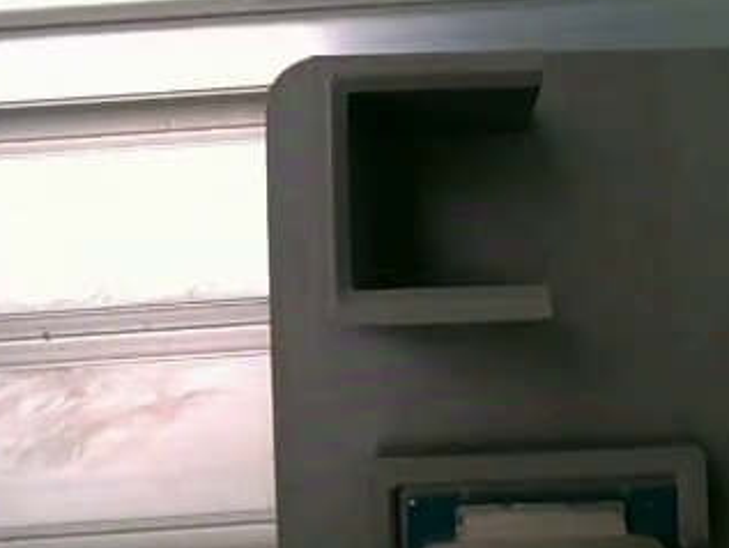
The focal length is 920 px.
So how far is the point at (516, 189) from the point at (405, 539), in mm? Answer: 64mm.
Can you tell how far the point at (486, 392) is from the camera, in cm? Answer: 16.6cm.
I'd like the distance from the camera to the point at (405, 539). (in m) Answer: 0.154m.
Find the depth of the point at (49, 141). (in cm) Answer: 18.3cm.
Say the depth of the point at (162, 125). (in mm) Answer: 180mm.
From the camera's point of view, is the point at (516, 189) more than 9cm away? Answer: Yes.
